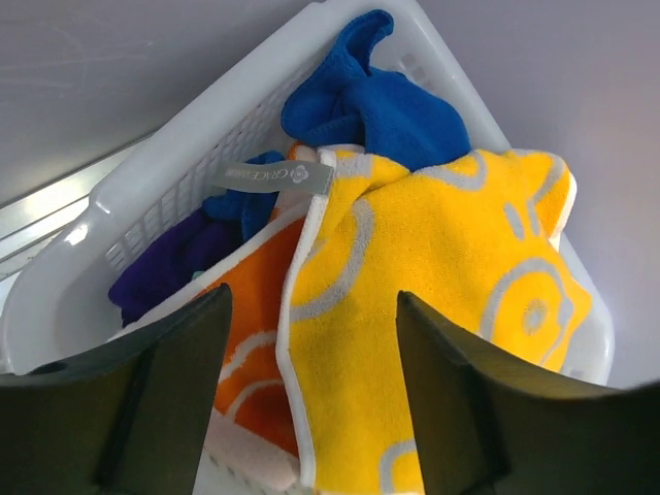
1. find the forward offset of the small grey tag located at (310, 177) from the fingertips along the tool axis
0.040 m
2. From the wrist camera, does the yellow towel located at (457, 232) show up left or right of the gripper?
right
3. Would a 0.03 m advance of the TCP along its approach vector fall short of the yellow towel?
yes
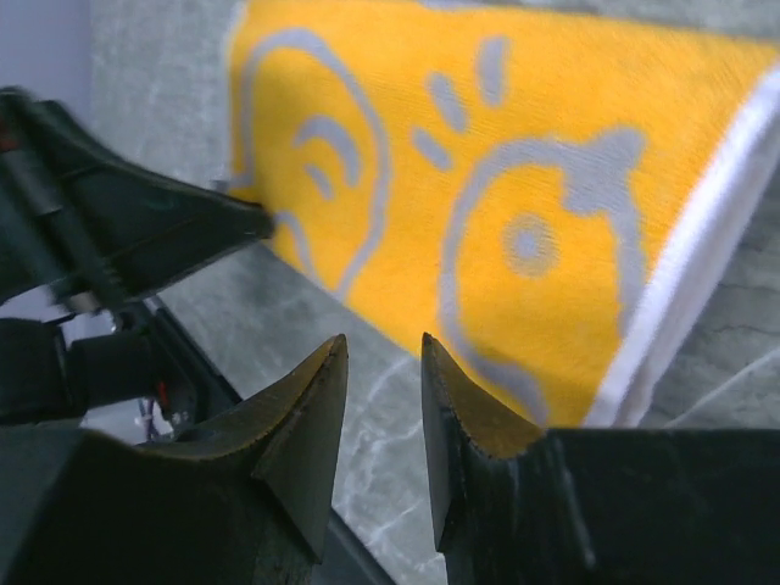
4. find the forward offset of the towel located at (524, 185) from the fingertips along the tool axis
0.044 m
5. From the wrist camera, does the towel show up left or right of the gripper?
right
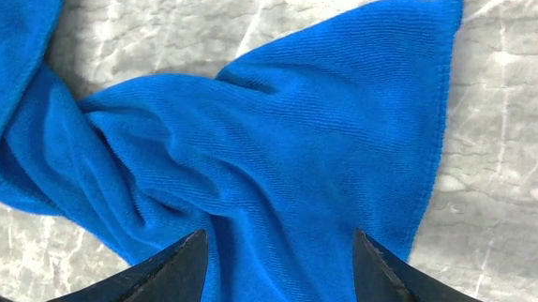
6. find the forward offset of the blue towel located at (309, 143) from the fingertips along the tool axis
0.041 m
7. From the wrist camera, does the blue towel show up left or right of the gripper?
right
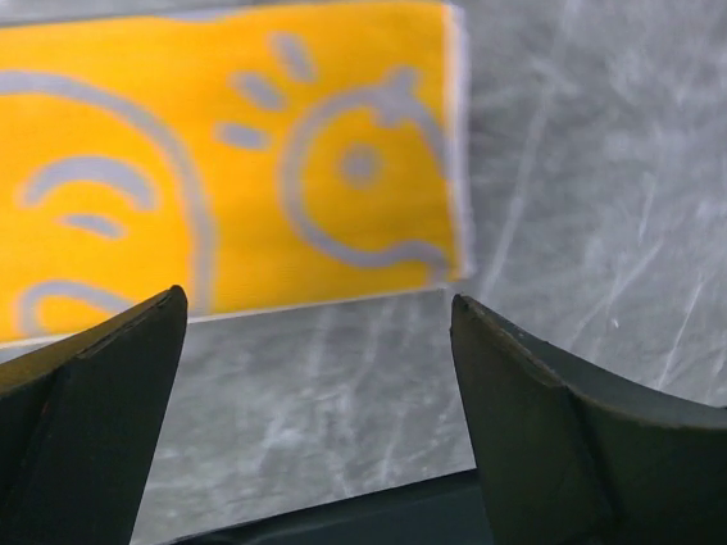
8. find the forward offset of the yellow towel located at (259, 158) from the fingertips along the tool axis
0.085 m
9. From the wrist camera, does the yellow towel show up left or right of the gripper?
left
